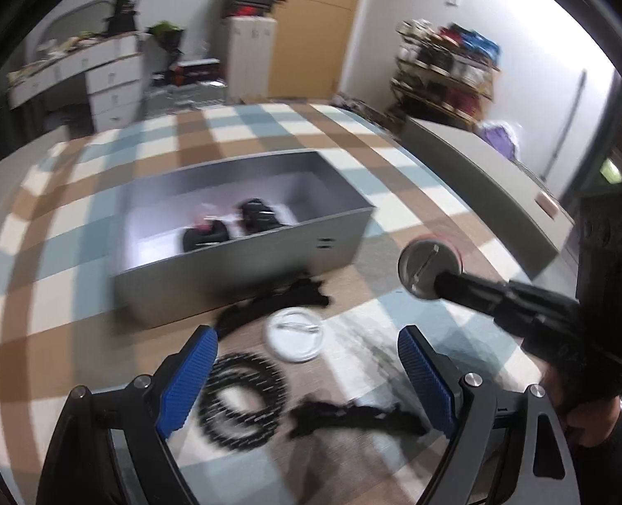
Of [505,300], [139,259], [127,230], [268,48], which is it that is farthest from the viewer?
[268,48]

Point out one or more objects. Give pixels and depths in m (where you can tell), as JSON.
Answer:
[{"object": "black coiled band", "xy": [243, 399]}, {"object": "black scrunchie", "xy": [356, 420], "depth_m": 0.129}, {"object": "white pin badge", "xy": [293, 340], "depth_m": 0.168}, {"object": "cluttered shelf", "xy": [449, 79], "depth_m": 1.051}, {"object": "grey open box", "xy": [241, 265], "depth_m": 0.153}]

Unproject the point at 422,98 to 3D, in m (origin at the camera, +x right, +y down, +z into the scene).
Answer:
(0.694, -0.963, 1.257)

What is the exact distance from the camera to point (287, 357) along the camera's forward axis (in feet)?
0.52

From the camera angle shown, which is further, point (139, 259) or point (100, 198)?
point (100, 198)

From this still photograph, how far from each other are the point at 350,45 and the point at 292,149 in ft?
7.76

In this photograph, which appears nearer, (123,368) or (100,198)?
(123,368)

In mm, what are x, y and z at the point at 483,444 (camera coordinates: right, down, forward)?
(44, 48, 39)

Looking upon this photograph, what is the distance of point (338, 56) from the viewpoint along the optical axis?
6.140ft

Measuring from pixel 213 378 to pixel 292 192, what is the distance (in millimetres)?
191

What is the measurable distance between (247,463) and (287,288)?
0.424 feet

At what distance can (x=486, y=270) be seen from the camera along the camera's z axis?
0.856 ft

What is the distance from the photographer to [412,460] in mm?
118

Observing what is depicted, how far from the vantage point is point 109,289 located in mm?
163

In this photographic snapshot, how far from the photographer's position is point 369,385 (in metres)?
0.16

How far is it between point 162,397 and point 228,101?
67.38 inches

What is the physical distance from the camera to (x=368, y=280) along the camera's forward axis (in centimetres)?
21.9

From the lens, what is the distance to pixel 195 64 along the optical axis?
0.95m
